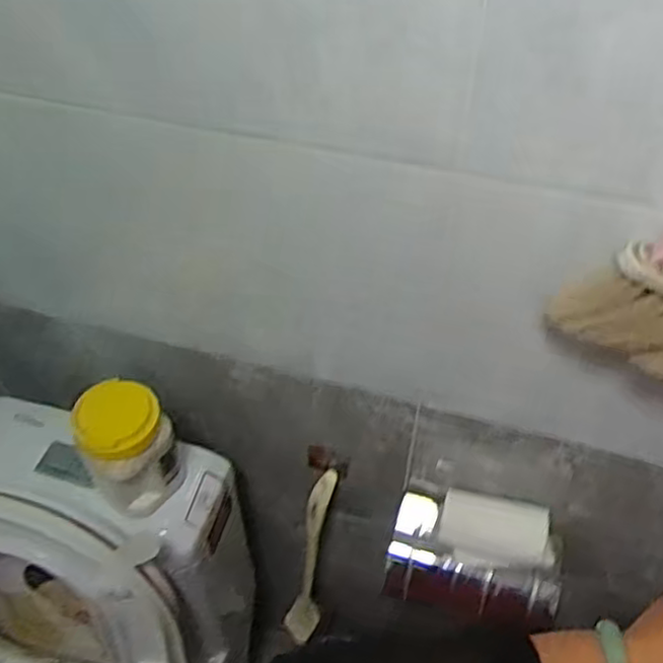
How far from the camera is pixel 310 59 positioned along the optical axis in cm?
50.7

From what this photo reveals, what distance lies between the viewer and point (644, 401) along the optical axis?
0.661 m

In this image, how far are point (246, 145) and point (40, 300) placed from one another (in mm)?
710

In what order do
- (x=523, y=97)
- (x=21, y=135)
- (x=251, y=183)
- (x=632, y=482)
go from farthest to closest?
(x=21, y=135) → (x=632, y=482) → (x=251, y=183) → (x=523, y=97)

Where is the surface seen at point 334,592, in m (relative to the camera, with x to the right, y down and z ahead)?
(0.004, 0.406, 1.095)

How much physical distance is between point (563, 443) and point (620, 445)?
5.7 centimetres

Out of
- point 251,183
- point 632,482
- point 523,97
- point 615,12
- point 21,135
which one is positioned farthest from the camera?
point 21,135

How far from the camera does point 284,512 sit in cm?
109.3

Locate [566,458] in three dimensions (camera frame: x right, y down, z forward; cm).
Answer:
(25.6, 13.9, 76.9)

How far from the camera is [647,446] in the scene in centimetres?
72.7

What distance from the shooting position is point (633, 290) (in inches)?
20.84

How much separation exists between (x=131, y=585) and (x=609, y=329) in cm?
55.3

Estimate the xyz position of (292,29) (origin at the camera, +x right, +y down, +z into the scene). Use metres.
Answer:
(-0.027, -0.211, 0.493)

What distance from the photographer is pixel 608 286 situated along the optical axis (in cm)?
53.9

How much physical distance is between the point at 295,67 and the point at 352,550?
30.47 inches

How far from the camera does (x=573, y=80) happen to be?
466mm

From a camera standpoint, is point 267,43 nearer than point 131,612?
Yes

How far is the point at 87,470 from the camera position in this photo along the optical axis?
81.6 cm

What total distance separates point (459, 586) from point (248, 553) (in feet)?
1.451

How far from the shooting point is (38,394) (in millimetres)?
917

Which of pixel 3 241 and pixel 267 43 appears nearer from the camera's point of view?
pixel 267 43

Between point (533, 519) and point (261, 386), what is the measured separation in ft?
1.166
